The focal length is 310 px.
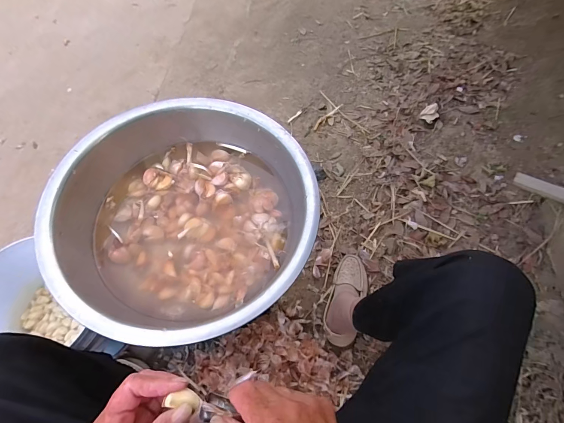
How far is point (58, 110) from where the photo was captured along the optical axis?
44.55 inches

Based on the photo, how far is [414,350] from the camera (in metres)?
0.392

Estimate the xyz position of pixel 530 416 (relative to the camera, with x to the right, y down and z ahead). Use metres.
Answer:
(0.539, 0.445, 0.661)

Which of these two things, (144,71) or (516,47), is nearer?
(516,47)

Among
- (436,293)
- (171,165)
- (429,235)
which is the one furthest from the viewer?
(429,235)

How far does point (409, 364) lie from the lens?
0.386m

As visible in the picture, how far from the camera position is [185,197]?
0.539 metres

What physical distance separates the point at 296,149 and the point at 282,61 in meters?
0.960

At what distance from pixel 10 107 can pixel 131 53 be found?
494mm

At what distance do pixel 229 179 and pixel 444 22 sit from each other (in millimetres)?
1300

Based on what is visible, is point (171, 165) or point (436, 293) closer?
point (436, 293)

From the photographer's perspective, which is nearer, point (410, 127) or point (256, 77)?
point (410, 127)

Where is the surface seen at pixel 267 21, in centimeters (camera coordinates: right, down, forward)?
(-6.8, -87.7, 140.5)

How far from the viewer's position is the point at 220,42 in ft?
4.388

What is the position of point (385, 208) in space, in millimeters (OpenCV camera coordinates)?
(316, -9, 934)

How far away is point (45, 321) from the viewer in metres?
0.691

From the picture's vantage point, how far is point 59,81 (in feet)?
3.903

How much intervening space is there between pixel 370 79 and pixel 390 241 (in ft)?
2.226

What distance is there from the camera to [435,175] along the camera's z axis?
3.035 ft

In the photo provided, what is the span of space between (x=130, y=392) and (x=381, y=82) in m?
1.224

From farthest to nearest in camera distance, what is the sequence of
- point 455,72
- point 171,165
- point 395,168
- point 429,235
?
point 455,72
point 395,168
point 429,235
point 171,165

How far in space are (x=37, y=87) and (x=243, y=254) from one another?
1231mm

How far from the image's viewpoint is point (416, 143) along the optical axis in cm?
100.2
